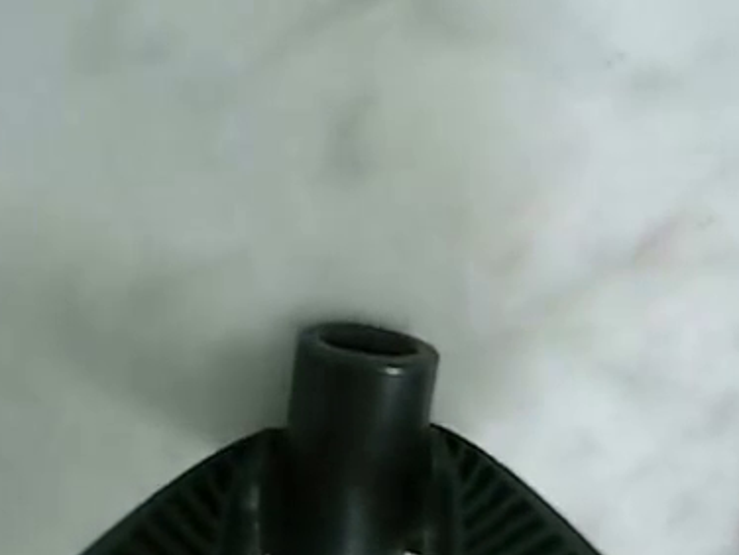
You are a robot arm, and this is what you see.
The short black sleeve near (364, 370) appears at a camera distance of 11cm.
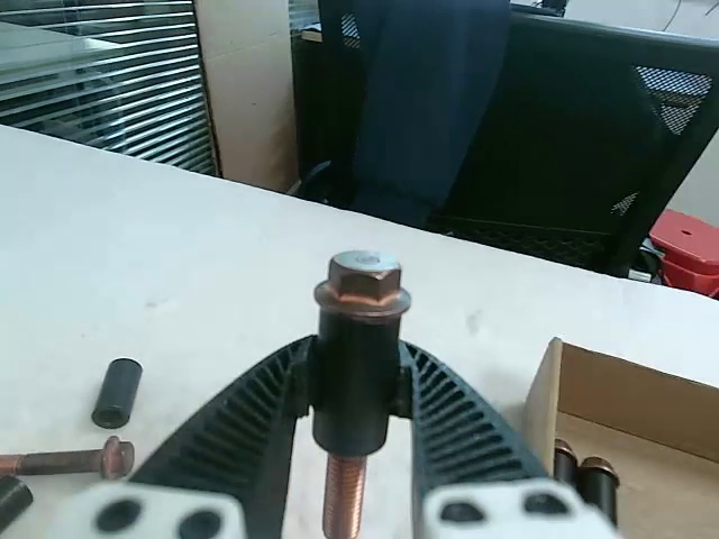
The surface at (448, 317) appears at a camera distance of 37cm.
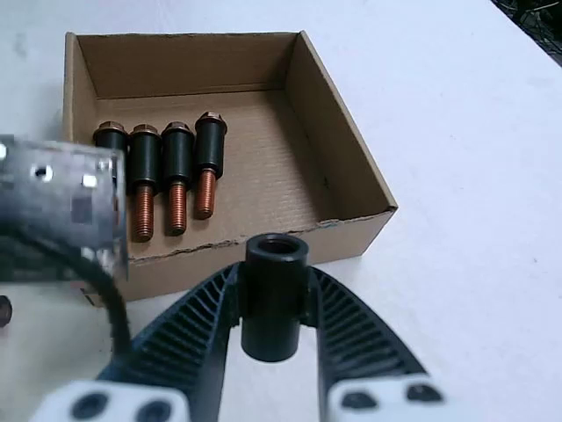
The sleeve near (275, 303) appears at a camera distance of 12cm.
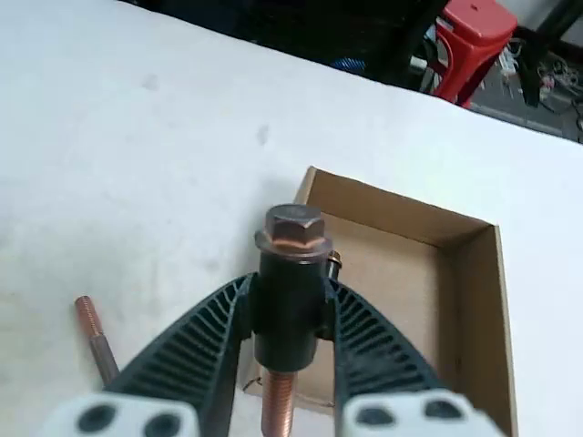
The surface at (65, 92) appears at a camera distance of 34cm.
